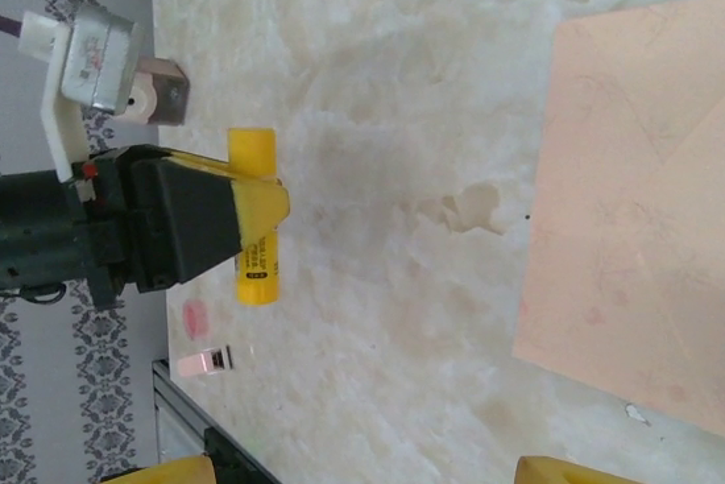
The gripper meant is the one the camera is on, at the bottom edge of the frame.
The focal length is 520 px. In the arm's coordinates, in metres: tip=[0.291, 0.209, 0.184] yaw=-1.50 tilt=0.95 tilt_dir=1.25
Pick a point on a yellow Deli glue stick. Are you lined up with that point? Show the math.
Yellow Deli glue stick: pixel (251, 145)
Spot straight below the gripper: (716, 340)
Gap right in the picture ≈ -0.182 m
Gap up in the picture ≈ 0.084 m
Picture right, in the arm's axes = (cos(yaw), sin(yaw)) = (cos(-1.50), sin(-1.50)) = (0.071, -0.997)
Picture up, in the arm's axes = (-sin(yaw), cos(yaw)) = (0.997, 0.071)
Move = gap right · picture right + gap up · picture up = -0.182 · (0.071, -0.997) + 0.084 · (0.997, 0.071) = (0.071, 0.187) m
Goal = tip + move = (0.291, 0.209) + (0.071, 0.187) = (0.362, 0.396) m
Length of the move = √(0.071² + 0.187²) = 0.200 m
Lined up (within 0.02 m)? 0.200 ≥ 0.02, so no
